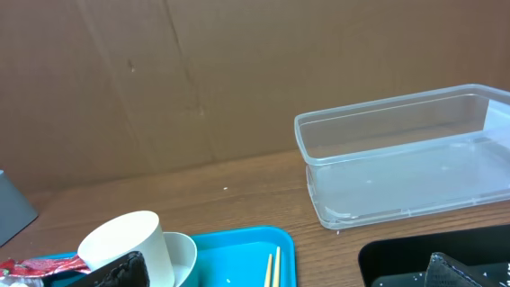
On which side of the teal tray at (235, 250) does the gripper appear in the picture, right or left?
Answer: right
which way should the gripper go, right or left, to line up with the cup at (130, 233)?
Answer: left
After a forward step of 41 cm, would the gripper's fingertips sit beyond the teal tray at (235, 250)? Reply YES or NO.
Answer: YES.
